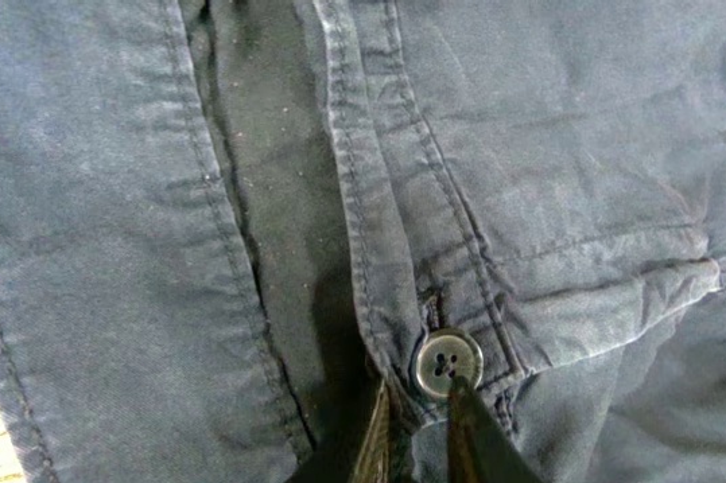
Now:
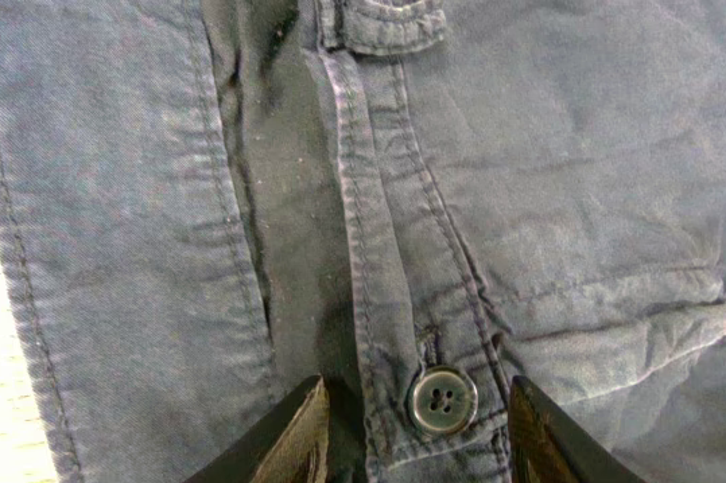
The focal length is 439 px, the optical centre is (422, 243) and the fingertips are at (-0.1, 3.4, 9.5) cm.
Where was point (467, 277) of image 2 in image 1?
[469, 235]
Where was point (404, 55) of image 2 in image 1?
out of view
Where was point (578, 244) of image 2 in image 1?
[576, 201]
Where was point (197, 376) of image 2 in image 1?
[183, 352]
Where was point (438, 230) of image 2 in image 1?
[437, 186]
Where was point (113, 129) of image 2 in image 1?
[62, 68]
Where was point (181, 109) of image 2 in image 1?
[143, 46]
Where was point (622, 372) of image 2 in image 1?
[622, 329]
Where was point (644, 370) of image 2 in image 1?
[641, 327]
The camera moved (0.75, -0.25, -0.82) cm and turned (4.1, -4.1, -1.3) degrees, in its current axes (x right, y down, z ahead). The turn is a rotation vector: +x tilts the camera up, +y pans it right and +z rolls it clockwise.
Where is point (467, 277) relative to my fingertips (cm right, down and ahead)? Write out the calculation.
Match in image 1: (469, 235)
Lens distortion: small
Corrected for the turn = (469, 235) rotated by (-4.1, 4.1, 1.3) degrees = (501, 268)
Disparity in x = 501 - 467 = 34 px
Pixels from centre = 501 - 422 = 79 px
Depth = (focal length * move right - pixels from centre * move ahead) / disparity = (439 * 0.75 - 79 * (-0.82)) / 34 = (329.25 - (-64.78)) / 34 = 394.03 / 34 = 11.6 cm
Right of the camera = (x - centre x) * depth / focal length = (467 - 422) * 11.6 / 439 = 1.2 cm
Down from the camera = (y - centre y) * depth / focal length = (277 - 243) * 11.6 / 439 = 0.9 cm
Offset = (right, down, depth) - fingertips = (1.2, 0.9, 11.6) - (-0.1, 3.4, 9.5) = (1.3, -2.5, 2.1) cm
Between the fingers? no
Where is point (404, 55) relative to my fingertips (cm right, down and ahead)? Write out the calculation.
Match in image 1: out of view, so can't triangulate
Depth: about 11.7 cm
Right of the camera = (x - centre x) * depth / focal length = (404 - 422) * 11.7 / 439 = -0.5 cm
Down from the camera = (y - centre y) * depth / focal length = (55 - 243) * 11.7 / 439 = -5.0 cm
Offset = (right, down, depth) - fingertips = (-0.5, -5.0, 11.7) - (-0.1, 3.4, 9.5) = (-0.4, -8.4, 2.2) cm
Between the fingers? no
